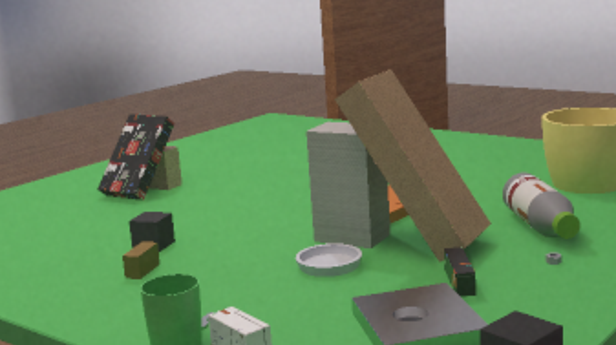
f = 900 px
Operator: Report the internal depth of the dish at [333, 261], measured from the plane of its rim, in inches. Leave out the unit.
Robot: 0.4
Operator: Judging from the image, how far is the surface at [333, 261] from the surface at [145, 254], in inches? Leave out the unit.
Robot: 8.8
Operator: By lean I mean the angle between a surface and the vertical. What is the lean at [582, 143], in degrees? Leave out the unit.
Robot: 3
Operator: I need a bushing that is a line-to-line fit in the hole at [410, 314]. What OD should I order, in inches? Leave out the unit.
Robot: 1.4
